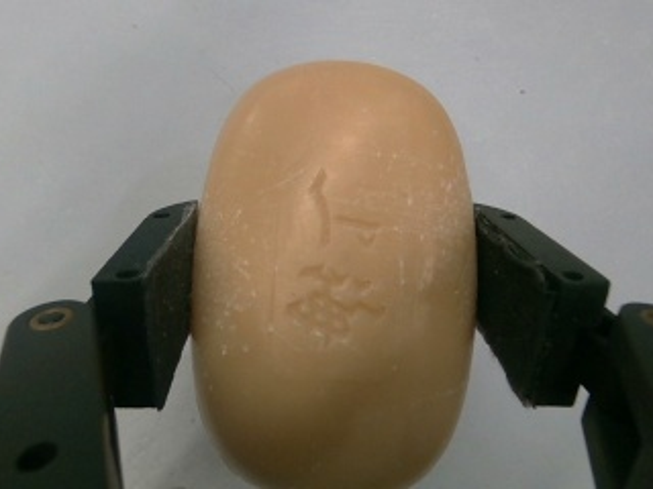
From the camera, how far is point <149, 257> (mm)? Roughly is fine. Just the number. 73
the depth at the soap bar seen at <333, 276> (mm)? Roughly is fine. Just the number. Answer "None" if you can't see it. 75
